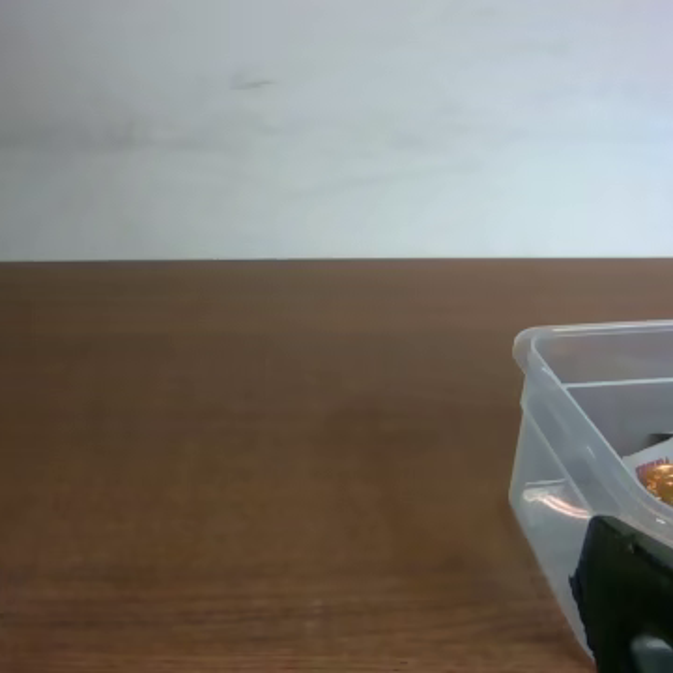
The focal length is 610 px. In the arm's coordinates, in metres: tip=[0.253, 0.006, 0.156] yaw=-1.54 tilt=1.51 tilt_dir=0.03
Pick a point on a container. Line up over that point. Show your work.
Container: pixel (630, 382)
Spot straight below the gripper: below the picture
Offset right in the picture ≈ 0.174 m
Offset up in the picture ≈ 0.190 m
Picture right, in the arm's axes = (cos(yaw), sin(yaw)) = (cos(-1.54), sin(-1.54)) = (0.031, -1.000)
Picture up, in the arm's axes = (-sin(yaw), cos(yaw)) = (1.000, 0.031)
Move = offset right × picture right + offset up × picture up = 0.174 × (0.031, -1.000) + 0.190 × (1.000, 0.031) = (0.195, -0.168) m
New position = tip + move = (0.253, 0.006) + (0.195, -0.168) = (0.448, -0.162) m
Length of the move = √(0.195² + (-0.168)²) = 0.257 m
Lined up before moving (within 0.02 m)? 0.257 ≥ 0.02, so no
